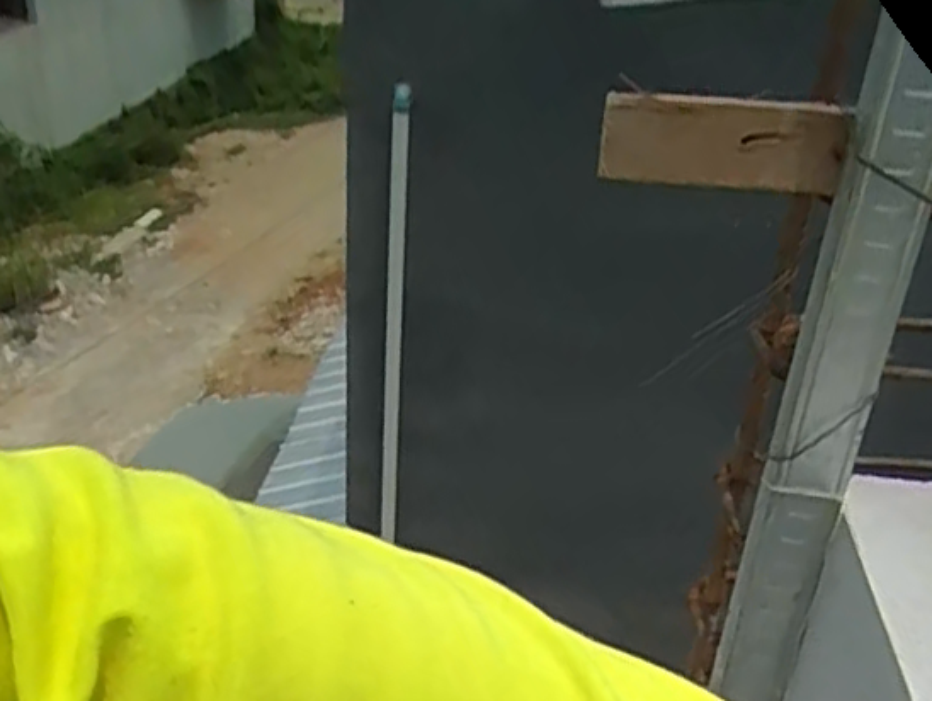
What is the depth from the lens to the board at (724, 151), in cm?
40.8
